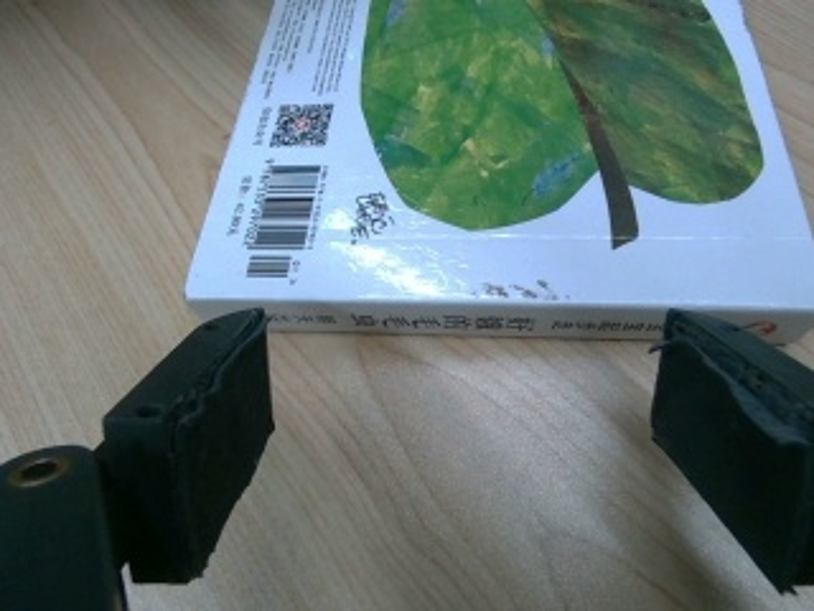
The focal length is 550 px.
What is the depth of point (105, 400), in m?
0.128
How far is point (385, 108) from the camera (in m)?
0.137
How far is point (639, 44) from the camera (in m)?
0.136
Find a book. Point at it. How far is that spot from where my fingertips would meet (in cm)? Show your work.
Where the fingertips would meet: pixel (459, 337), depth ≈ 11.2 cm
Book: pixel (504, 171), depth ≈ 12.3 cm
Ahead = object depth - fingertip depth = 12.3 - 11.2 = 1.1 cm
Right of the fingertips ≈ 1.1 cm
Down from the fingertips ≈ -3.6 cm
Total distance = √(ahead² + right² + down²) = √(1.1² + 1.1² + (-3.6)²) = 3.9 cm
